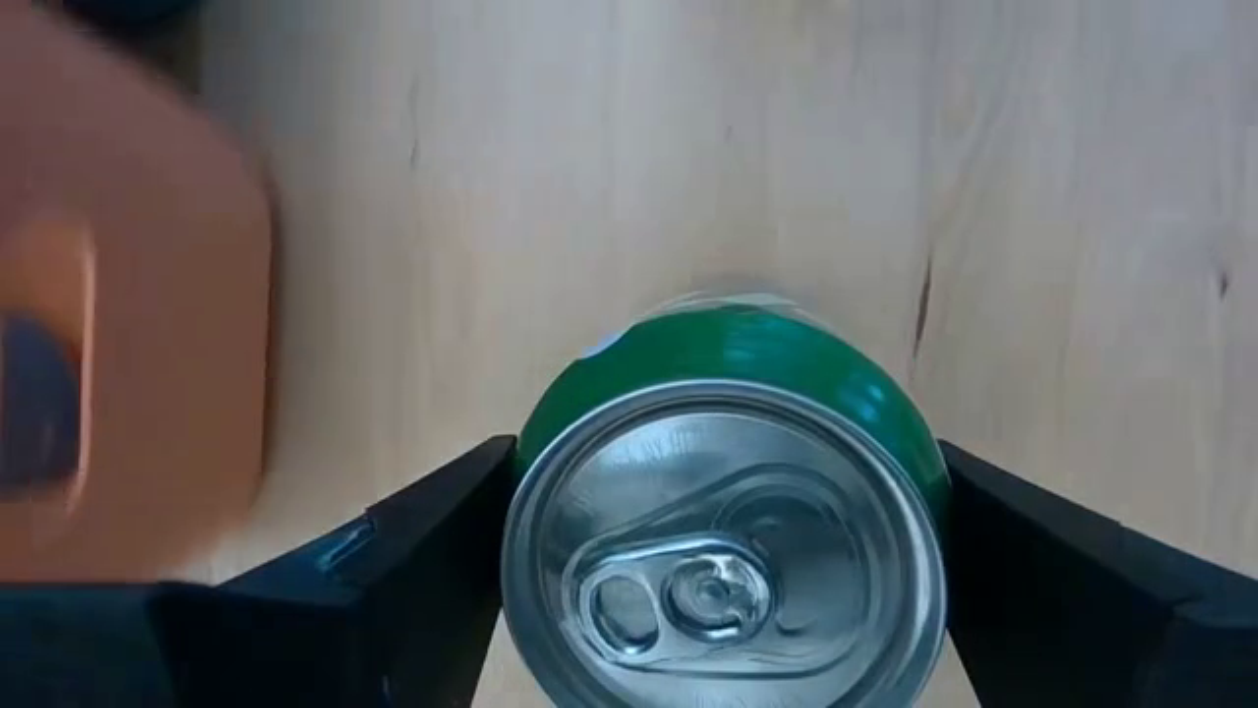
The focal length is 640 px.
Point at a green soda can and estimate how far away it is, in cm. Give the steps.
Pixel: (726, 531)
Opposite edges: (512, 501), (946, 501)
Apparent size = 946 - 512 = 434 px
Actual size ≈ 5.7 cm
Depth = focal length · actual size / apparent size = 640 · 5.7 / 434 = 8.4 cm
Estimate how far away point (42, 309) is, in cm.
12.0
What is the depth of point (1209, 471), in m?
0.197
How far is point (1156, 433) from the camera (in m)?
0.198
